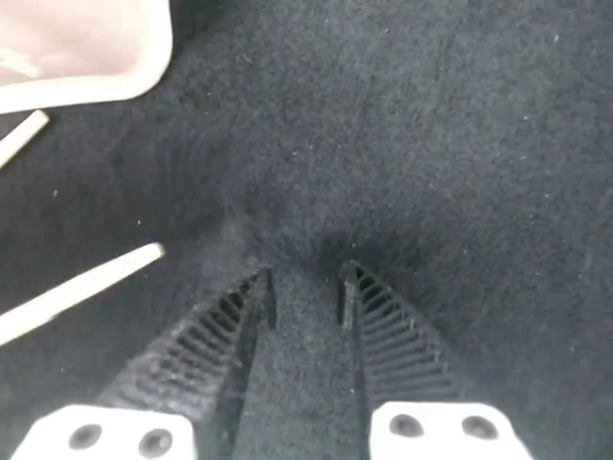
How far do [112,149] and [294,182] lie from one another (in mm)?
64

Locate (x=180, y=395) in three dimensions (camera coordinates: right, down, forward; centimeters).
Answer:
(-2.3, 3.3, 8.5)

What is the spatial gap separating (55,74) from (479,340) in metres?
0.16

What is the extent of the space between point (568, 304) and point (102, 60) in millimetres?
167

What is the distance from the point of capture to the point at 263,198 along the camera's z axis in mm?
143

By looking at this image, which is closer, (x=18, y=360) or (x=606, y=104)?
(x=606, y=104)

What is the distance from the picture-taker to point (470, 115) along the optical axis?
0.437 ft

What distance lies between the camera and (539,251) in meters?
0.13

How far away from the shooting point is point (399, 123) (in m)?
0.14

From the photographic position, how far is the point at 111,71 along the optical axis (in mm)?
144

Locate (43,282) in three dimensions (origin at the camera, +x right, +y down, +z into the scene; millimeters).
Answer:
(-92, 21, 156)

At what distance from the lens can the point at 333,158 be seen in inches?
5.49

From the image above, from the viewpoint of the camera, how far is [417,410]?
78 mm

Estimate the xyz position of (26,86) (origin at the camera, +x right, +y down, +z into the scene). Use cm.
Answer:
(-9.3, -4.6, 14.7)

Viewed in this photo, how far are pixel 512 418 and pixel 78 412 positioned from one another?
12.4 centimetres

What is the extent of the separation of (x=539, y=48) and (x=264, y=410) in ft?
0.47

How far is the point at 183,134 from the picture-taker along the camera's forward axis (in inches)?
5.73

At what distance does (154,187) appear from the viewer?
5.83 inches

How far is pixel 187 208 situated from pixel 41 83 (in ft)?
0.21
